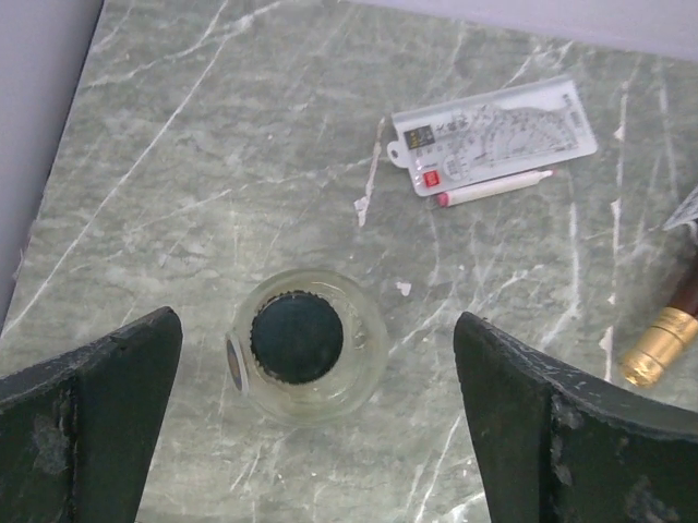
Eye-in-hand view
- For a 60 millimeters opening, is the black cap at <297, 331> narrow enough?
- Yes.
